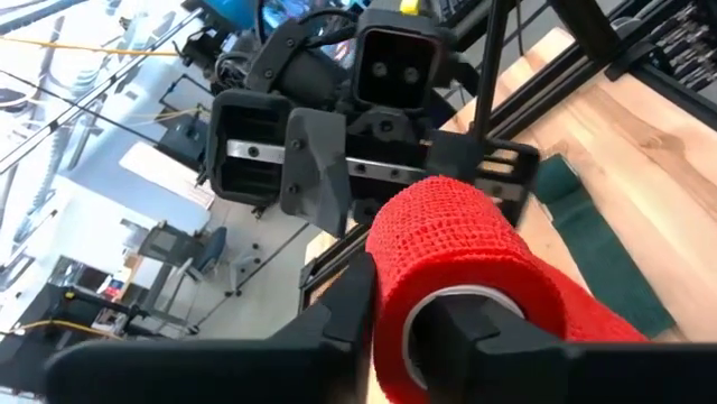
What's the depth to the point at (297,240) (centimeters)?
344.3 cm
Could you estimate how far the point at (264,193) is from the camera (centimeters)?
21.1 cm
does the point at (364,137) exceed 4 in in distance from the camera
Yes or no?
yes
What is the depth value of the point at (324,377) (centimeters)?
3.6 cm
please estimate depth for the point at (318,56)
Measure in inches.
10.4 in
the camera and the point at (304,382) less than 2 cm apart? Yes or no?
no
